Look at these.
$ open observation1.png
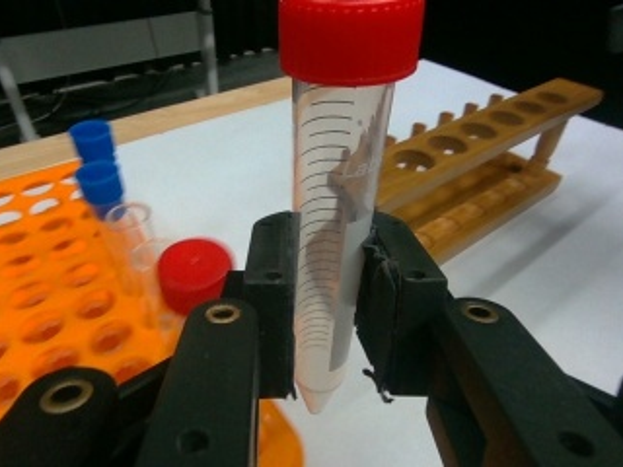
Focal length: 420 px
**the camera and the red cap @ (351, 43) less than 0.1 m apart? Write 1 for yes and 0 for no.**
1

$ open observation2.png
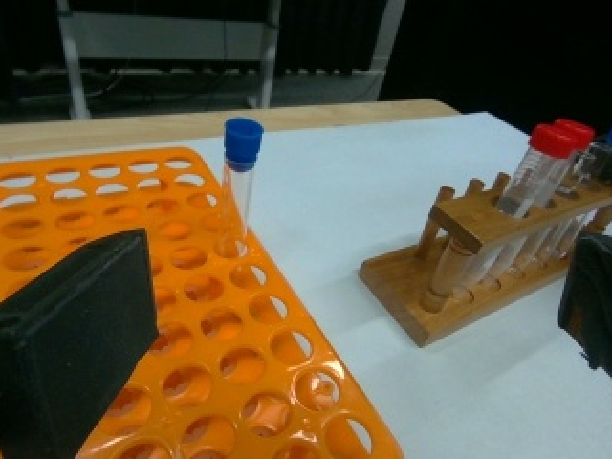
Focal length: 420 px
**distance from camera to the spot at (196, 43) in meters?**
1.639 m

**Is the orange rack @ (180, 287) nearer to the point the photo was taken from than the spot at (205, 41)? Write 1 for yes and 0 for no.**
1

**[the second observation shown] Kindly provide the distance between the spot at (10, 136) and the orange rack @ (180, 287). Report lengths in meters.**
0.306 m

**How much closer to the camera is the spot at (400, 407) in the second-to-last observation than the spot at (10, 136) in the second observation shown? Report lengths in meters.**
0.172 m

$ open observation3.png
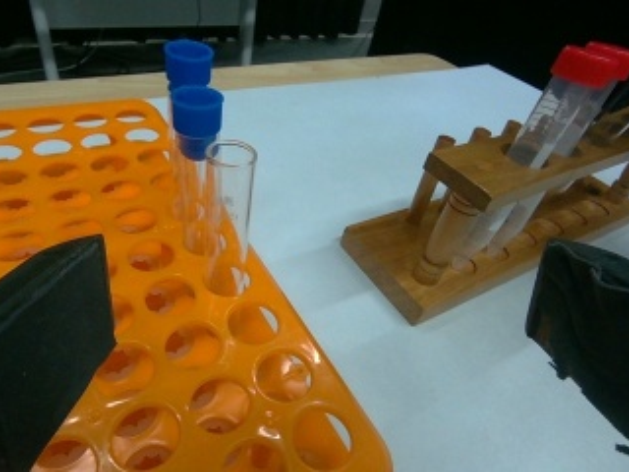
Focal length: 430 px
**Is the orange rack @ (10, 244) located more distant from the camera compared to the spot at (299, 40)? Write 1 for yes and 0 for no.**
0

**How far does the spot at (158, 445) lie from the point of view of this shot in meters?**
0.115 m

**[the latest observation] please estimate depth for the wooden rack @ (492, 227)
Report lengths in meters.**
0.224 m

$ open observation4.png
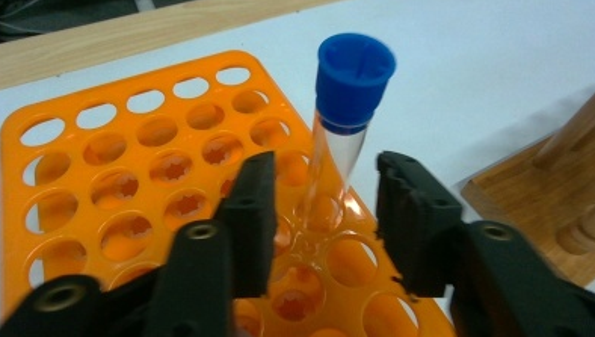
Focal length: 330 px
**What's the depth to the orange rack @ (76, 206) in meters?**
0.127 m

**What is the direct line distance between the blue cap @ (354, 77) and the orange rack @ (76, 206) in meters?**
0.120 m

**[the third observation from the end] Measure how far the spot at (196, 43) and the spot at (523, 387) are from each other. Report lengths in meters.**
1.720 m

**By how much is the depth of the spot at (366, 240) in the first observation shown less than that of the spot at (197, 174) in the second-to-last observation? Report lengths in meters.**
0.062 m

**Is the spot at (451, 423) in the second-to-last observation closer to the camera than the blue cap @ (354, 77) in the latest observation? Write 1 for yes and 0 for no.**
0

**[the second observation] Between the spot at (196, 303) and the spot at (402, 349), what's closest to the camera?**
the spot at (196, 303)

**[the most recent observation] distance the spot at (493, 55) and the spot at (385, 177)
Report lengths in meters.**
0.248 m

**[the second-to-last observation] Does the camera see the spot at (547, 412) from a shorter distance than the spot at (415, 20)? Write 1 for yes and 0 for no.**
1

